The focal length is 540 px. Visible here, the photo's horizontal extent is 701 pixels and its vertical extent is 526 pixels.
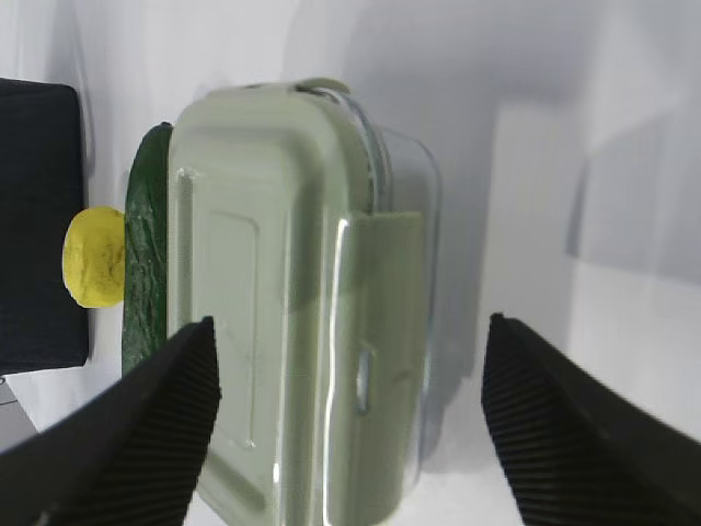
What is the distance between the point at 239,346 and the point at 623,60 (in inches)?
5.11

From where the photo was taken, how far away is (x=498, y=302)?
166 millimetres

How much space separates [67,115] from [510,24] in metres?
0.389

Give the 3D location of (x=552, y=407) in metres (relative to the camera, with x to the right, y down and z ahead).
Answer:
(0.032, 0.026, 0.087)

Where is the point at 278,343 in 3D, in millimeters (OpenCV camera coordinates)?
(-20, 27, 146)

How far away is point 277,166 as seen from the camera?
0.139 metres

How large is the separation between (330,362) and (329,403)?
0.44 inches

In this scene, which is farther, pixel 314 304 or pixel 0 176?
pixel 0 176

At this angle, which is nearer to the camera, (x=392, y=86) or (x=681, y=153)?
(x=681, y=153)

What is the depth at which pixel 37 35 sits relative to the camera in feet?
1.680

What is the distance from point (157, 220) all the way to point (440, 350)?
158 millimetres

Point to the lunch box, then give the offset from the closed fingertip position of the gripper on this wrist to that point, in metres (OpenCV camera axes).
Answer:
(297, 297), offset (-0.013, -0.011, 0.018)

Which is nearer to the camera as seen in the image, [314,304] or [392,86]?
[314,304]

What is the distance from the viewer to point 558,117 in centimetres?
14.7

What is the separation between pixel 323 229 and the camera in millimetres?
134

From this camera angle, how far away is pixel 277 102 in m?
0.146

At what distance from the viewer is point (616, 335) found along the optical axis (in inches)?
5.55

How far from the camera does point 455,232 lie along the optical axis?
0.575 ft
